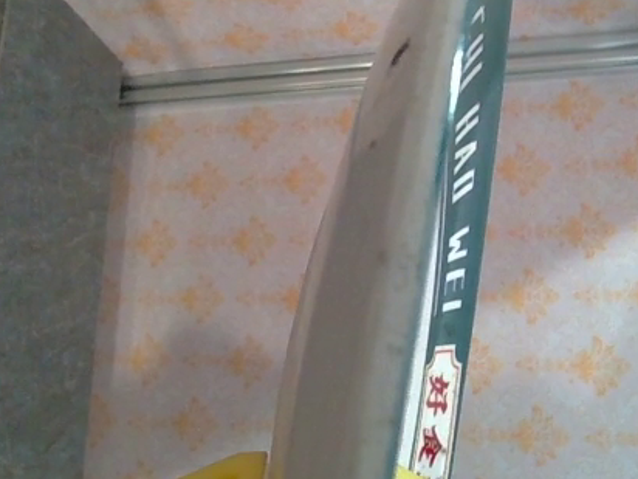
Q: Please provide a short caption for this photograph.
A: Pale package before orange-patterned surface
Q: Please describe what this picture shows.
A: A pale, glossy package with a dark green lettered edge and red Chinese characters is seen up close in front of a pale surface with orange floral motifs, a horizontal metal strip and a grey panel on the left.
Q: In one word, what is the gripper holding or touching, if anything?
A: Package
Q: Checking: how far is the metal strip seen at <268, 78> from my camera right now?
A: The range from the camera to the metal strip seen at <268, 78> is 0.736m.
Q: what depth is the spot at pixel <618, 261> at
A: The spot at pixel <618, 261> lies at roughly 0.644m from the camera.
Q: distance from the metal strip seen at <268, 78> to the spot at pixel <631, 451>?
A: From the metal strip seen at <268, 78> to the spot at pixel <631, 451> it is 0.559m.
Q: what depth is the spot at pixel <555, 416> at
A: The range from the camera to the spot at pixel <555, 416> is 0.620m.
